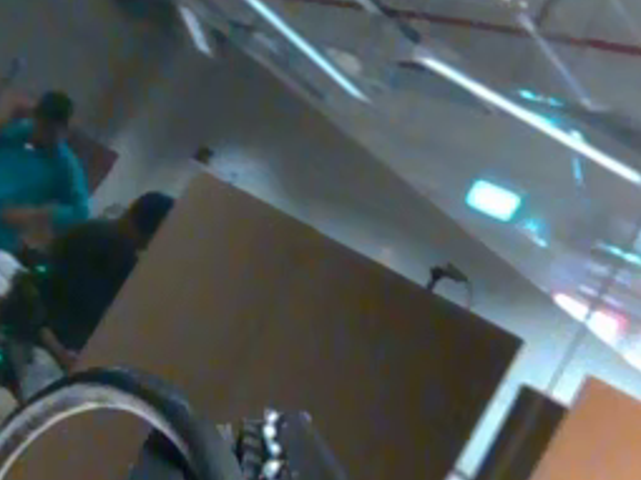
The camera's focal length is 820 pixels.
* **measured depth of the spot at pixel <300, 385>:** 1179 millimeters.
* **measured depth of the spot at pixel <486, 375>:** 1045 millimeters.
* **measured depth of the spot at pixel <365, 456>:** 1079 millimeters.
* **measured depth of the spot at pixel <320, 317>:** 1213 millimeters.
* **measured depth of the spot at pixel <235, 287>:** 1339 millimeters.
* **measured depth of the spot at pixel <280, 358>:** 1224 millimeters.
